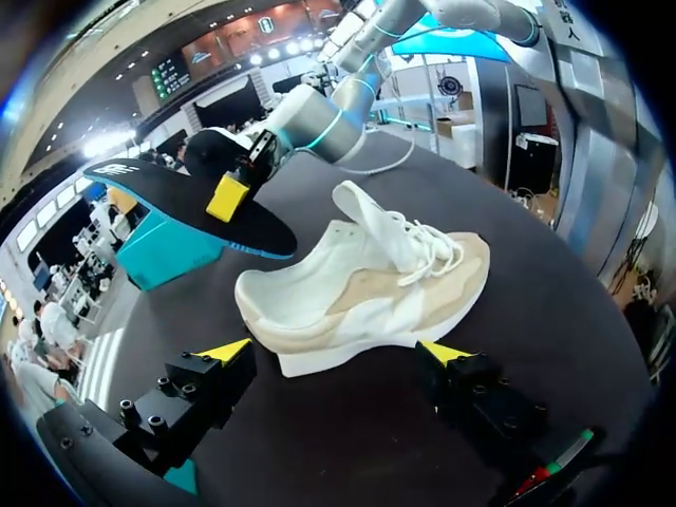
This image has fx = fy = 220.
What's the difference between how far pixel (458, 223) is and how far pixel (299, 358) is from the camera?
1: 13.6 centimeters 2: 22.2 centimeters
=> 1
Is pixel (245, 419) in front of pixel (436, 387), as seen from the camera?
1: No 2: Yes
=> 1
Which is at a greater distance from the camera, pixel (461, 152) or pixel (471, 362)?
1: pixel (461, 152) 2: pixel (471, 362)
=> 1
Is pixel (252, 299) out past 8.2 centimeters from the camera?
1: No 2: Yes
=> 2
dist pixel (461, 152) to pixel (245, 419)?
1: 357.8 centimeters 2: 219.6 centimeters
=> 2
